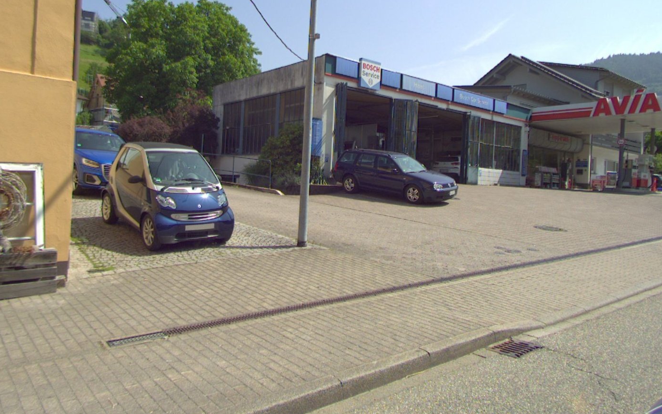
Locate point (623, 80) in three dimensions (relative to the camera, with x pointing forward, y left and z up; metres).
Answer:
(39.54, -22.90, 9.65)

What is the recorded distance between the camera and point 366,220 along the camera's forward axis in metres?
11.5

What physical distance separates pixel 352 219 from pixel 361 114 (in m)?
22.6

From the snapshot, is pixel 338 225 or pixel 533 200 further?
pixel 533 200

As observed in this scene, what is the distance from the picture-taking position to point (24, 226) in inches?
198

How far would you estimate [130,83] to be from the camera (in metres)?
49.2

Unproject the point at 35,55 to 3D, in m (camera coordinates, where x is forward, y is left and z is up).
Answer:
(5.09, 3.43, 1.68)

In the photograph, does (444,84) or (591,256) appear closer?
(591,256)

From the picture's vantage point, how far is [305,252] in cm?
752

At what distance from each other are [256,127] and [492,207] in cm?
1246

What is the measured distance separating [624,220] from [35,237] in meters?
15.6

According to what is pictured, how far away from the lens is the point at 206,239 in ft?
26.0

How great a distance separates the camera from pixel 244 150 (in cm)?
2416

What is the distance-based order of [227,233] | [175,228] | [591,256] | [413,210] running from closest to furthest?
[175,228] → [227,233] → [591,256] → [413,210]

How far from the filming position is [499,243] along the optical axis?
10.0 metres

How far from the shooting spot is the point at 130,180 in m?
7.35

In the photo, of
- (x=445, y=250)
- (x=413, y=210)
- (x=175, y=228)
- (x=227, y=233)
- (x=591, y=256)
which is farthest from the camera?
(x=413, y=210)

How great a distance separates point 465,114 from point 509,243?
57.7 ft

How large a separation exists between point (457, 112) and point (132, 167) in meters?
25.0

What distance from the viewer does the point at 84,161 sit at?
33.6 ft

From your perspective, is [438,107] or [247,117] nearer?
[247,117]

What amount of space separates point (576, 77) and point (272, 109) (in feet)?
80.6

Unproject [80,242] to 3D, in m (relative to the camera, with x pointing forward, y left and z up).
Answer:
(7.02, 3.88, -0.54)
